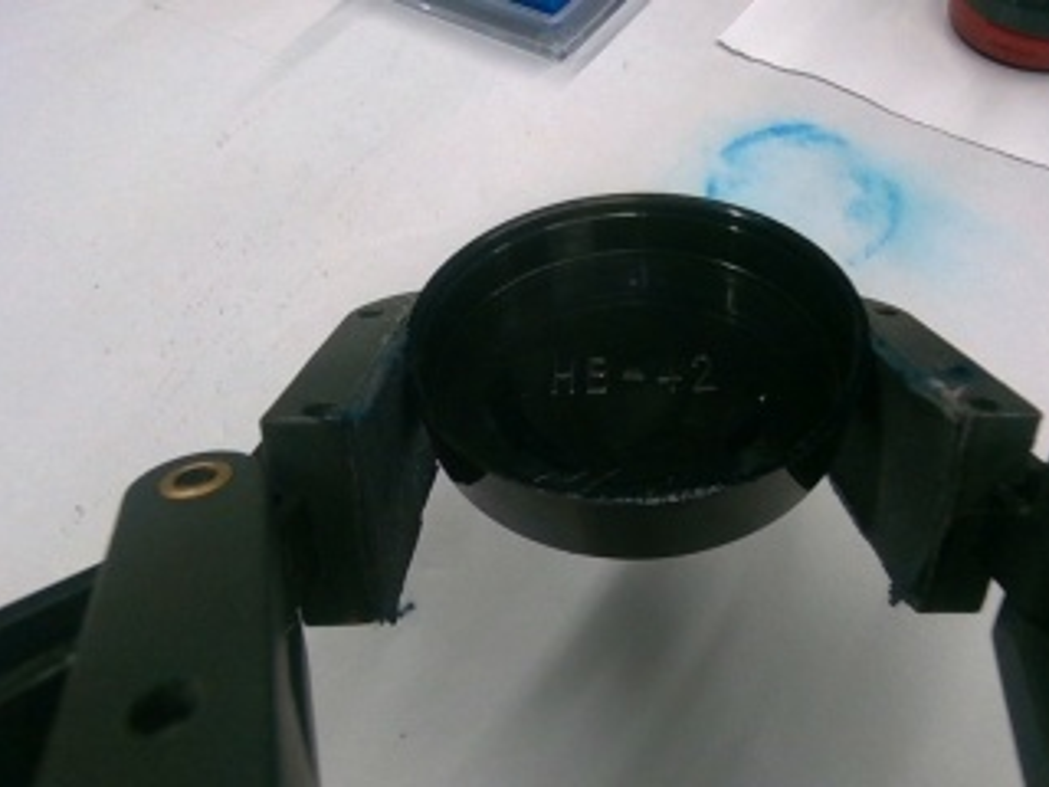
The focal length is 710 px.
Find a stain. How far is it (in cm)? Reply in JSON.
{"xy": [801, 175], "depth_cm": 17.4}
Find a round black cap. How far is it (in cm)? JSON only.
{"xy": [637, 352], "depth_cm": 10.5}
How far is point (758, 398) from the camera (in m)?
0.10
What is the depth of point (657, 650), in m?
0.12
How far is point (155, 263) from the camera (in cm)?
19.1
